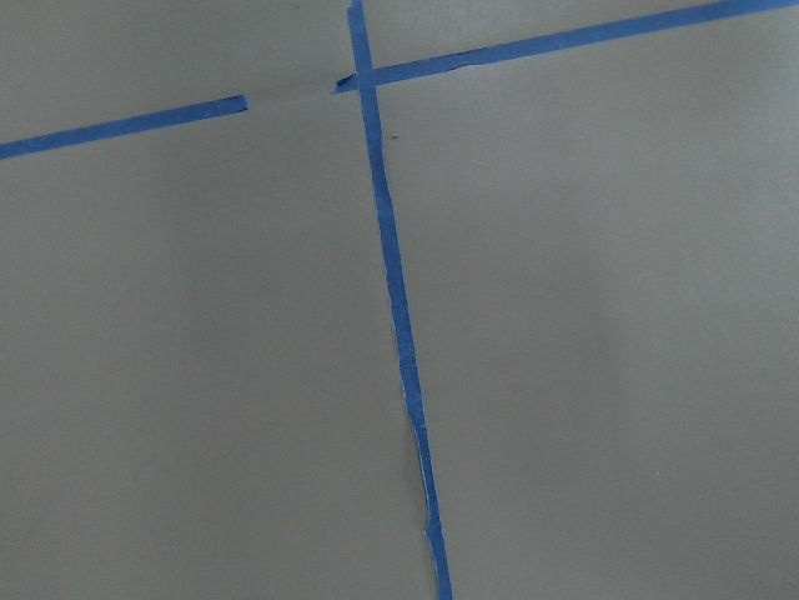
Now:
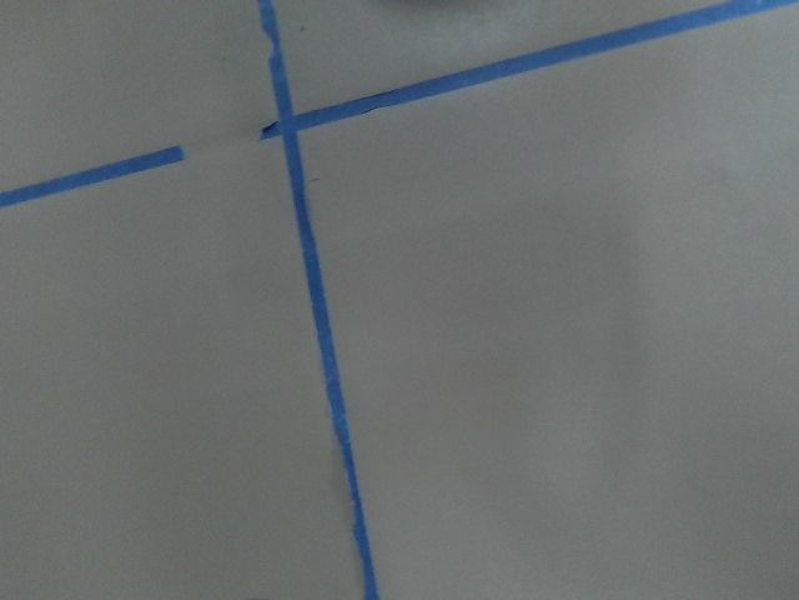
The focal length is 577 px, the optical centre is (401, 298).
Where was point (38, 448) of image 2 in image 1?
[53, 430]
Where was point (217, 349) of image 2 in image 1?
[276, 319]
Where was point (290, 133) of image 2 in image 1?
[367, 87]
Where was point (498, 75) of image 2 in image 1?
[595, 38]
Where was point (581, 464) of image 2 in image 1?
[682, 452]
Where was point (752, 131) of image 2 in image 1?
out of view
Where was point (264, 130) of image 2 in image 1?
[339, 83]
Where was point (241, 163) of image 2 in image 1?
[312, 116]
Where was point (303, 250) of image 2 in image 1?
[379, 213]
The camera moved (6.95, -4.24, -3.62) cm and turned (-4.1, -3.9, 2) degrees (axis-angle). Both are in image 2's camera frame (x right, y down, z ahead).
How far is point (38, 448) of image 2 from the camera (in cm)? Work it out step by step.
Same point in image 1: (53, 430)
Lens distortion: small
Without the rotation = (53, 430) rotated by (4.1, 3.9, -2) degrees = (113, 394)
Parallax in x = 113 - 38 = 75 px
Pixels from centre = 113 - 401 = -288 px
Depth = (focal length * move right - pixels from centre * move ahead) / parallax = (577 * 6.95 - (-288) * (-3.62)) / 75 = (4010.15 - 1042.56) / 75 = 2967.59 / 75 = 39.6 cm
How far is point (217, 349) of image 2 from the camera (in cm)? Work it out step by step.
Same point in image 1: (276, 319)
Lens distortion: small
Without the rotation = (276, 319) rotated by (4.1, 3.9, -2) degrees = (317, 281)
Parallax in x = 317 - 217 = 100 px
Pixels from centre = 317 - 401 = -84 px
Depth = (focal length * move right - pixels from centre * move ahead) / parallax = (577 * 6.95 - (-84) * (-3.62)) / 100 = (4010.15 - 304.08) / 100 = 3706.07 / 100 = 37.1 cm
